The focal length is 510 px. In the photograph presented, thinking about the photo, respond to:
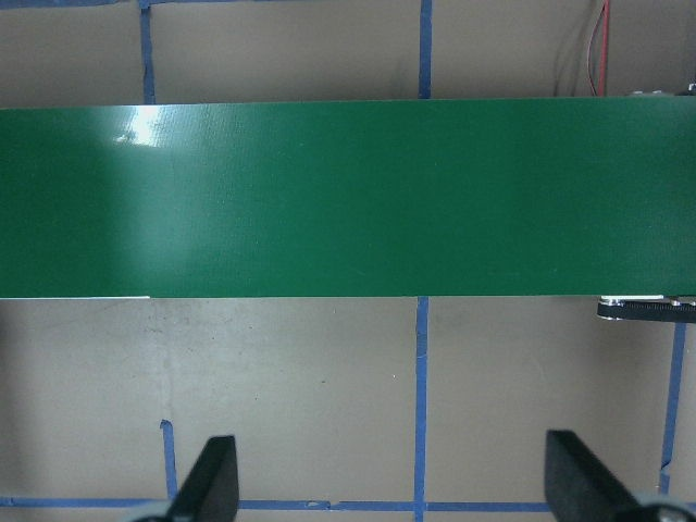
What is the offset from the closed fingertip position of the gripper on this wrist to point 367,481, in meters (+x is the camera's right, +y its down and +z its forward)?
(0.005, 0.159, 0.338)

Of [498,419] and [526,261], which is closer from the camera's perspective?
[526,261]

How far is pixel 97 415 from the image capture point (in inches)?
19.44

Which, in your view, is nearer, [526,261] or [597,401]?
[526,261]

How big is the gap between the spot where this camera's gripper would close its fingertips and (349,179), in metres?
0.249

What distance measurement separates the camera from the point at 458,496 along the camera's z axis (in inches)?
19.61

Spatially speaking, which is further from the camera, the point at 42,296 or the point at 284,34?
the point at 284,34

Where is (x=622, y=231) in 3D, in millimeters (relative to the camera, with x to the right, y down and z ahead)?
(204, -23, 379)

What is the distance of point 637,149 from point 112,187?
39.2 cm

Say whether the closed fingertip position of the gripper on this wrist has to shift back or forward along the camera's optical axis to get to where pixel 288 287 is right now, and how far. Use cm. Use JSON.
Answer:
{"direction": "forward", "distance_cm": 23.1}

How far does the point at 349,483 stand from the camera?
49.9cm

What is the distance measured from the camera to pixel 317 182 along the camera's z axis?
379mm

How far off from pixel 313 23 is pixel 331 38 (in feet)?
0.063

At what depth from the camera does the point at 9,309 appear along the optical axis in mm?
478

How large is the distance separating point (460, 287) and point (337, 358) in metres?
0.150

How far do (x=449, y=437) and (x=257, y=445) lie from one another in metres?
0.187

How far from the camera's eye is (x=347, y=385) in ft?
1.583

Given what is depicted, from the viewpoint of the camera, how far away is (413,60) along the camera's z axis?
433mm

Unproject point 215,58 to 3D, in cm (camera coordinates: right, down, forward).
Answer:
(-11.6, -17.6, 43.8)

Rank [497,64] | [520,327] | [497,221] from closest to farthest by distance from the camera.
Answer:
[497,221] < [497,64] < [520,327]

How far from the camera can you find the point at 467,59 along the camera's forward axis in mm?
432

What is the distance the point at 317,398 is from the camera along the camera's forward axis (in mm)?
486

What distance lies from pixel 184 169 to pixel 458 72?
0.242m

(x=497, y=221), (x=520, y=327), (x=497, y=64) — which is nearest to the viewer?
(x=497, y=221)

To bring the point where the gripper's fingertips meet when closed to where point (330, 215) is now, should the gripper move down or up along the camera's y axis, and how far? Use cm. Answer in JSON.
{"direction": "up", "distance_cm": 9.2}

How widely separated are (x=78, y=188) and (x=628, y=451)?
1.772 feet

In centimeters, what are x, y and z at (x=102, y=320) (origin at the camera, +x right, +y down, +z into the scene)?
(-23.4, 5.6, 47.7)
